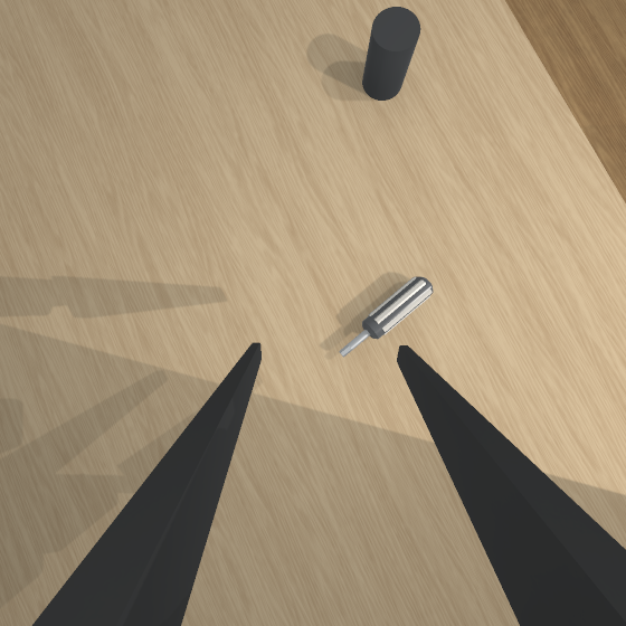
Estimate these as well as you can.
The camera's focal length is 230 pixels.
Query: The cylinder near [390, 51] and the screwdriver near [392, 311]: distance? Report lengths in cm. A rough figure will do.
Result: 21 centimetres.
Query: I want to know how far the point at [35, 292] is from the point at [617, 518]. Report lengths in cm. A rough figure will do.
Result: 57 centimetres.
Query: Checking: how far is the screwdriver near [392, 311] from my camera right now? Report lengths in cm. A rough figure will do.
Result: 20 centimetres.
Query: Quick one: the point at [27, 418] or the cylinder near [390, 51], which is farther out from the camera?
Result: The point at [27, 418].
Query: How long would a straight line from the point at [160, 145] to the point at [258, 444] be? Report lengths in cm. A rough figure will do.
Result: 31 centimetres.
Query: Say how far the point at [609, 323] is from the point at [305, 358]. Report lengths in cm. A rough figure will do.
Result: 28 centimetres.
